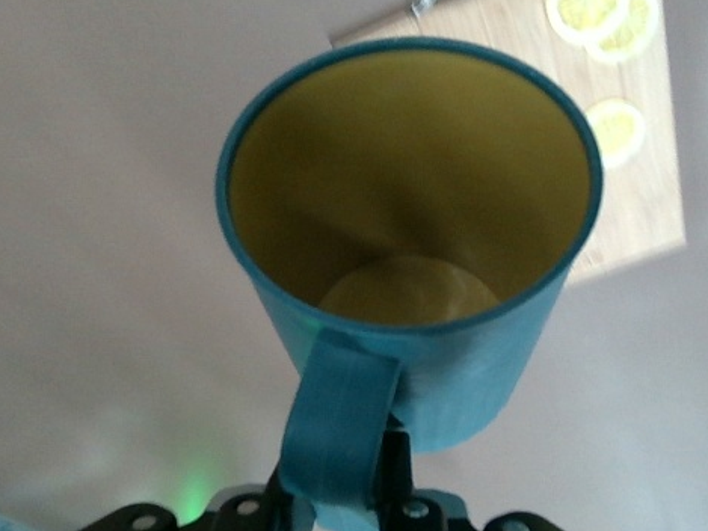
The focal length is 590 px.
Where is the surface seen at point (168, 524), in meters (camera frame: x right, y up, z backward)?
(-0.035, -0.049, -0.112)

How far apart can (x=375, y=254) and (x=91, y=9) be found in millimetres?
341

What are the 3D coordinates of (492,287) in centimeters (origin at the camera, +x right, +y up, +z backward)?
(4.8, -0.8, -20.0)

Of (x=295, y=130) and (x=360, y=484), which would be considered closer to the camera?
(x=360, y=484)

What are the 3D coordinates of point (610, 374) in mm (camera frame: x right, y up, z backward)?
(340, -145, -756)

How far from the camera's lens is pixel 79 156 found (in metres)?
0.505

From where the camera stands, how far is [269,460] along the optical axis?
853mm

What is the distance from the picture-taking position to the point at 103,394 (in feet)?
2.383

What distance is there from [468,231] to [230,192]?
0.288 feet

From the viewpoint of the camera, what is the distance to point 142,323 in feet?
2.118

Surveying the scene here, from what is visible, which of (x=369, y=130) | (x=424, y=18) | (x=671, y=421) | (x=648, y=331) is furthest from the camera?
(x=671, y=421)

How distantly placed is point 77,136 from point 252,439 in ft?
1.579

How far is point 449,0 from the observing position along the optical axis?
42.4 cm

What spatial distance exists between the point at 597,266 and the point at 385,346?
560 mm

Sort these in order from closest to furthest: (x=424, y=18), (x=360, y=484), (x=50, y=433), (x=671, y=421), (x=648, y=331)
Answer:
(x=360, y=484) → (x=424, y=18) → (x=648, y=331) → (x=50, y=433) → (x=671, y=421)

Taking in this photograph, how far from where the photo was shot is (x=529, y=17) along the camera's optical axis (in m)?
0.428

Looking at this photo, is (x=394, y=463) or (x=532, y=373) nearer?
(x=394, y=463)

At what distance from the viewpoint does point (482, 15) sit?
426 millimetres

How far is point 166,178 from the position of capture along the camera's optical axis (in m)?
0.525

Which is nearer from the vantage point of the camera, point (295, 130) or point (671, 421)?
point (295, 130)

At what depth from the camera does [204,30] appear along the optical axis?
1.444 ft

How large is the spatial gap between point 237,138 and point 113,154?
0.415 metres

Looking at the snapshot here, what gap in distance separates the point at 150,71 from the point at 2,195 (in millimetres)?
189
